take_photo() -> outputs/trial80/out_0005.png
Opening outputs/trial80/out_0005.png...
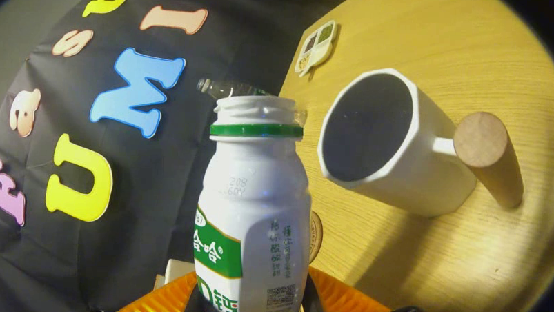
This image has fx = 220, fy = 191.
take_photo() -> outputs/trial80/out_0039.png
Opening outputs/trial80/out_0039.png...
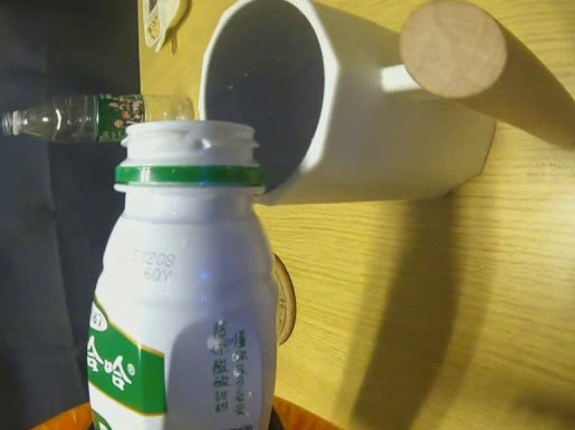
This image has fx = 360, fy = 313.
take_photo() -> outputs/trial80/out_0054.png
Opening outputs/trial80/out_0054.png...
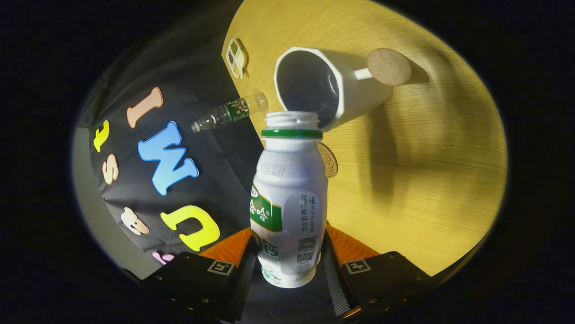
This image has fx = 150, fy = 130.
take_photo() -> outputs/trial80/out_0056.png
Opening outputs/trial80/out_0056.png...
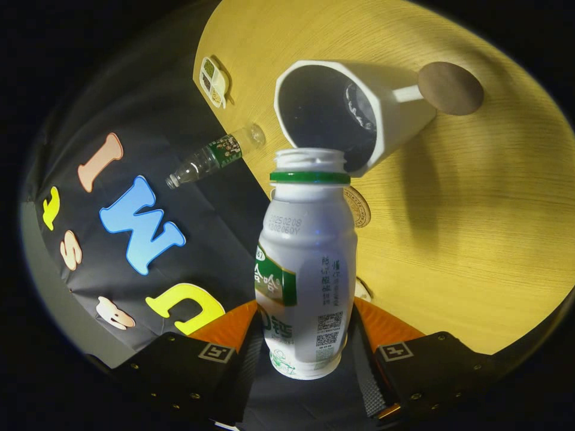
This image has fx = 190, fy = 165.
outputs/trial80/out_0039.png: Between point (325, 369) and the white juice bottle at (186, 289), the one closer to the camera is the white juice bottle at (186, 289).
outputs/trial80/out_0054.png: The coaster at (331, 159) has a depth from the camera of 27.1 centimeters.
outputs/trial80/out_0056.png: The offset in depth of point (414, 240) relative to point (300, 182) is 13.7 centimeters.
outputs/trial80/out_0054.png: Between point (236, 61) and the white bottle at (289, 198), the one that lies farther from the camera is point (236, 61).
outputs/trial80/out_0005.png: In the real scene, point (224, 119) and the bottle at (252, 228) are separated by 5.0 centimeters, point to point.
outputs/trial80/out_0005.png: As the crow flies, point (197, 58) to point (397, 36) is 69.0 centimeters.
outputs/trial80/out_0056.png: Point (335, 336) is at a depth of 9.0 centimeters.
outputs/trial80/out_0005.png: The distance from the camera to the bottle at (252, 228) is 7.7 centimeters.
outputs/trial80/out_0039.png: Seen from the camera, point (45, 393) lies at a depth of 52.3 centimeters.
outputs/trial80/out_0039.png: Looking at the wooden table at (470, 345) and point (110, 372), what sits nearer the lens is point (110, 372).
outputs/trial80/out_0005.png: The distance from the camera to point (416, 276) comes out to 13.1 centimeters.
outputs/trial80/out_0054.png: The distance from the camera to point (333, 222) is 39.0 centimeters.
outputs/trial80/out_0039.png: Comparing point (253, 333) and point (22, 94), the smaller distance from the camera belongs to point (253, 333).
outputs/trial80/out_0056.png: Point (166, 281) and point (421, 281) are 82.8 centimeters apart.
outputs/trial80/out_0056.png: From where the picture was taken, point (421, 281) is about 24.5 centimeters away.
